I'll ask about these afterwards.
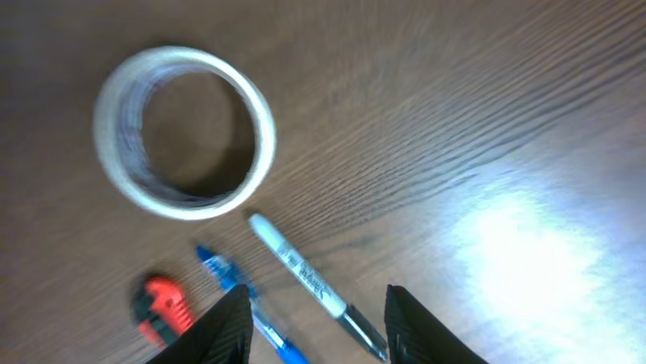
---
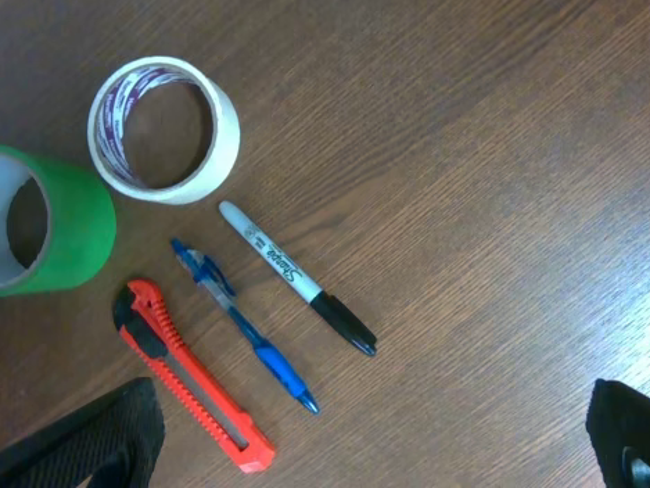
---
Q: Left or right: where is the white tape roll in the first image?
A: left
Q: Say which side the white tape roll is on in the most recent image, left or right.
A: left
